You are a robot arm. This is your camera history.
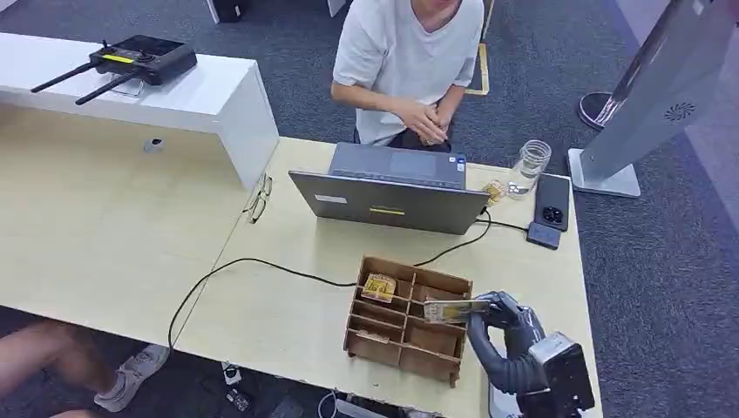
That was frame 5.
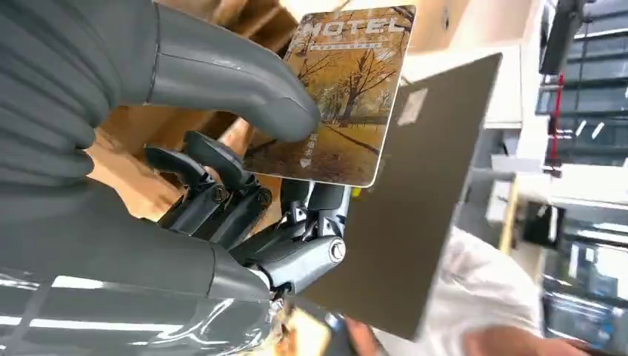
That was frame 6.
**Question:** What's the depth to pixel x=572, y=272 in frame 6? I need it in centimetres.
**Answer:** Around 442.2cm.

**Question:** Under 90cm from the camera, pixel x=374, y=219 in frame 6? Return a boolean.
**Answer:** True

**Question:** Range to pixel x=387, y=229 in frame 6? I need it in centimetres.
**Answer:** Around 34.4cm.

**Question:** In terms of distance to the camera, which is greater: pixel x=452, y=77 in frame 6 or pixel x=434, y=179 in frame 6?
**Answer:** Pixel x=452, y=77 in frame 6.

